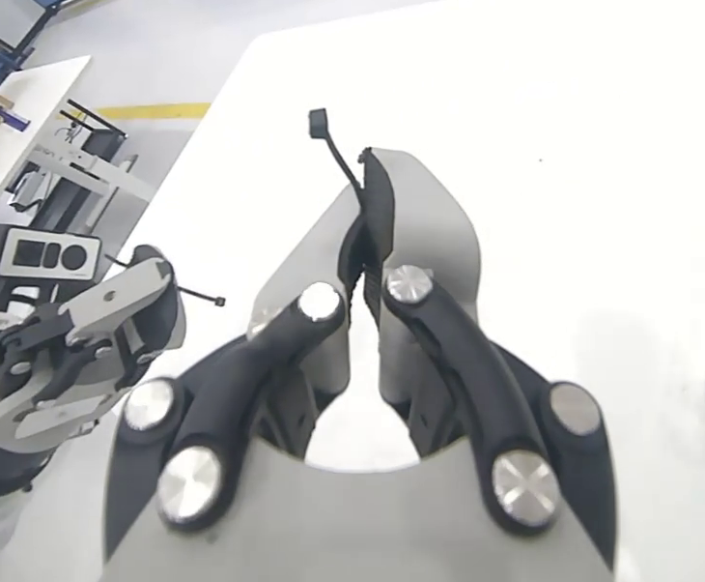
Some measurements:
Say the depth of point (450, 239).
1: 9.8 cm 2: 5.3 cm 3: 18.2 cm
1: 9.8 cm
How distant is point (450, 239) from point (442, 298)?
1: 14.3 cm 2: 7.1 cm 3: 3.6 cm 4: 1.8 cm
4: 1.8 cm
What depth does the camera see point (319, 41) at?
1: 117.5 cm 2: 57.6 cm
2: 57.6 cm
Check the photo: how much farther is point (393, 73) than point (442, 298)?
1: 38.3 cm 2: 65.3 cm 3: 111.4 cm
1: 38.3 cm
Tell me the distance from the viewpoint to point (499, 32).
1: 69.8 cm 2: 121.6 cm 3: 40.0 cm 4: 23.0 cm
3: 40.0 cm
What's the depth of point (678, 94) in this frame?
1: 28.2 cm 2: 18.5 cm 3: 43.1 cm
1: 28.2 cm
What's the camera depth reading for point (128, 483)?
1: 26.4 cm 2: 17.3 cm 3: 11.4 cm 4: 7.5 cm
4: 7.5 cm
